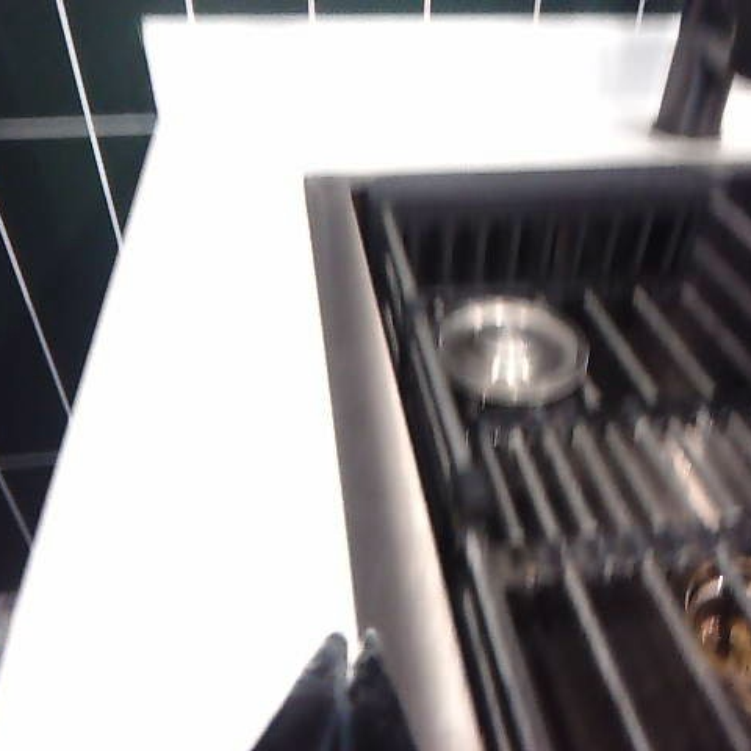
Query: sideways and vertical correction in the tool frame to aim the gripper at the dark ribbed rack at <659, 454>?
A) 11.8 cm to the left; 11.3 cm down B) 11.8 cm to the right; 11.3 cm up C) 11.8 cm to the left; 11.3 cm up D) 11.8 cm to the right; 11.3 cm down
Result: D
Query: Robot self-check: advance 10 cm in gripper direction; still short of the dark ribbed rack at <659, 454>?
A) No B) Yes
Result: B
